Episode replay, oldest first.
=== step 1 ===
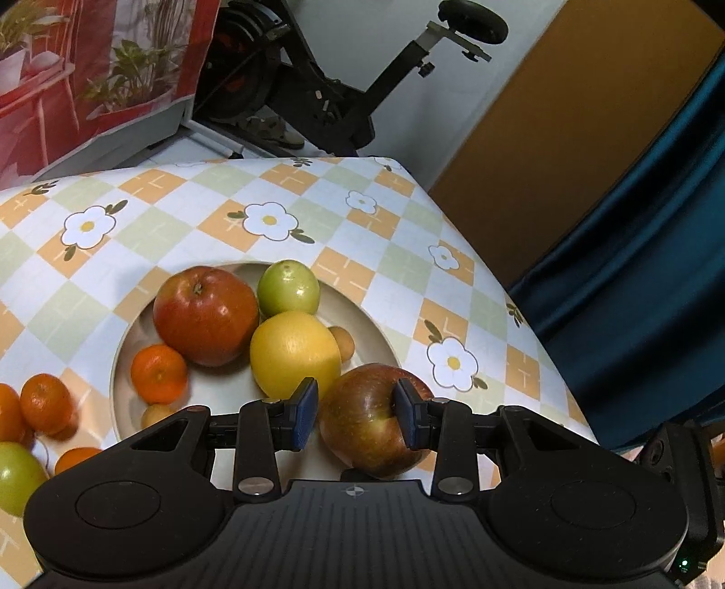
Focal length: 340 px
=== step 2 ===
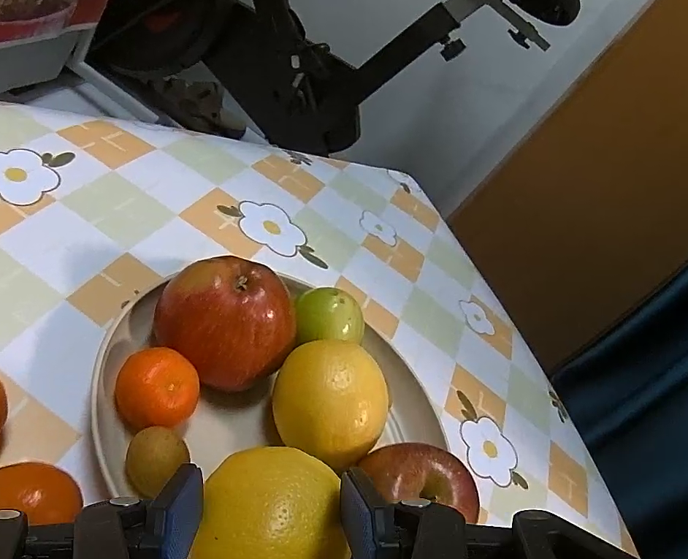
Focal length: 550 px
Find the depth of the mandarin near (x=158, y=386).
~21.3 centimeters.
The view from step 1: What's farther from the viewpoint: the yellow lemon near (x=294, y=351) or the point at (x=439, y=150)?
The point at (x=439, y=150).
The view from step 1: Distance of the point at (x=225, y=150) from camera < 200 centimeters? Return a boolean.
True
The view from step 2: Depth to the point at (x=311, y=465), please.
~15.9 centimeters.
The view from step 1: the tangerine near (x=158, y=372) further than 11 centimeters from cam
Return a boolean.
True
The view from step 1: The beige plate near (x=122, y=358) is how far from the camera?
~17.0 centimeters.
